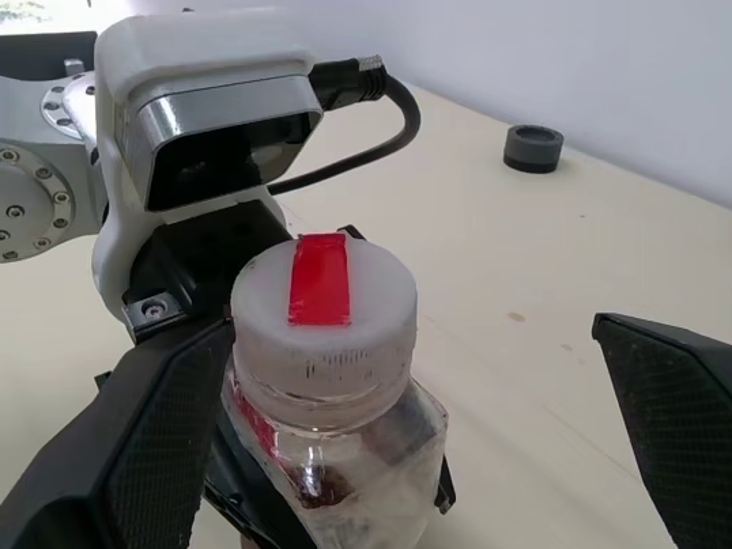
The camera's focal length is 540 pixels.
* **true distance the white cap at (x=376, y=303) to the spot at pixel (x=121, y=128):** 70 millimetres.
* **true distance the spot at pixel (x=516, y=545) to the spot at pixel (x=246, y=184):** 213 millimetres.
* **true distance the spot at pixel (x=242, y=492) to the spot at pixel (x=211, y=249):** 68 millimetres.
* **true distance the spot at pixel (x=501, y=373) to the spot at pixel (x=42, y=245):** 268 millimetres.
* **the white cap at (x=376, y=303) depth from viewpoint:** 108 millimetres.
